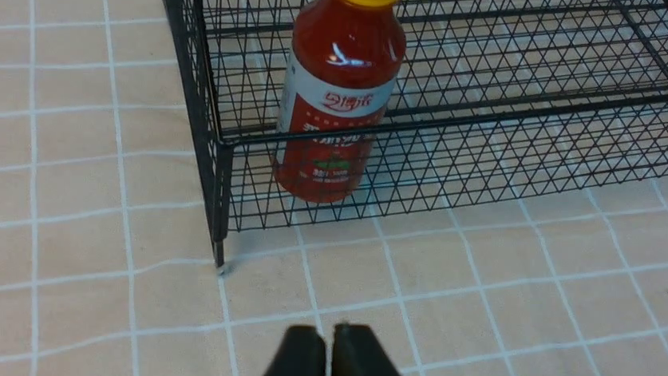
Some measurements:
### So how far away from us is the surface at column 202, row 278 in this picture?
[A] 219 millimeters
[B] 69 millimeters
[C] 390 millimeters
[D] 122 millimeters
C

### Please give distance of the surface at column 202, row 278 from the surface at column 156, row 373.
[A] 98 millimeters
[B] 58 millimeters
B

### From the camera, how far is the surface at column 611, row 330?
[A] 411 millimeters
[B] 663 millimeters
A

### How far into the scene is the surface at column 33, row 334, counting from the camera?
[A] 357 millimeters
[B] 169 millimeters
A

### what depth is the surface at column 230, row 2 at
[A] 290 millimeters
[B] 519 millimeters
[C] 930 millimeters
[D] 162 millimeters
B

